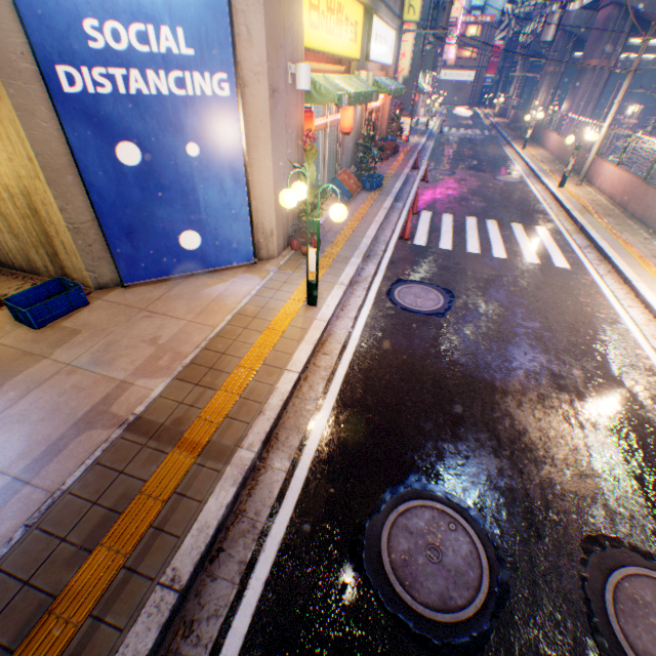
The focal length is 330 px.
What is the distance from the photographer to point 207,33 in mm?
4957

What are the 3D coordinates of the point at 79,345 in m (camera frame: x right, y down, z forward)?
(-3.91, 0.28, 5.16)

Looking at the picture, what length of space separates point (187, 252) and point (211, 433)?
4.09 metres

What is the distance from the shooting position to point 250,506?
3545 millimetres

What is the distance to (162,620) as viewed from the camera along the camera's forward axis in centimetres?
264

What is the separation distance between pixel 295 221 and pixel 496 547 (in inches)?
300

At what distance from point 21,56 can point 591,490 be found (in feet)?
30.0

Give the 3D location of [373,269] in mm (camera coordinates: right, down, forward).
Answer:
(1126, -1454, 8094)

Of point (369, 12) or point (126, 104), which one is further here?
point (369, 12)

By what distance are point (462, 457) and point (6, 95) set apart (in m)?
7.85

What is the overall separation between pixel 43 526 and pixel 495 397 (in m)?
5.63

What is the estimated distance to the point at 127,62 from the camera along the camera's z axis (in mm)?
4734

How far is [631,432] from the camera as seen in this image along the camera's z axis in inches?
179

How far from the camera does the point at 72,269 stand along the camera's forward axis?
628 centimetres

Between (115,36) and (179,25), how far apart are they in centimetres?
90

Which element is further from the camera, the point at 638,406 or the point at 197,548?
the point at 638,406

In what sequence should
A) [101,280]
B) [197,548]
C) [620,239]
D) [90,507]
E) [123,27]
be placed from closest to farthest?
[197,548], [90,507], [123,27], [101,280], [620,239]

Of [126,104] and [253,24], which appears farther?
[253,24]

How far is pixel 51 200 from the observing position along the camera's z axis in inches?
213

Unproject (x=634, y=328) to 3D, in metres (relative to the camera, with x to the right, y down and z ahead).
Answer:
(6.13, 0.01, 6.55)

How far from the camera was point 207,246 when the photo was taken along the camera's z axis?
6746 millimetres

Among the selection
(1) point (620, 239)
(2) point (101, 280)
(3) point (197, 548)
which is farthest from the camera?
(1) point (620, 239)

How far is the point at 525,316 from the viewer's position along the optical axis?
674 cm
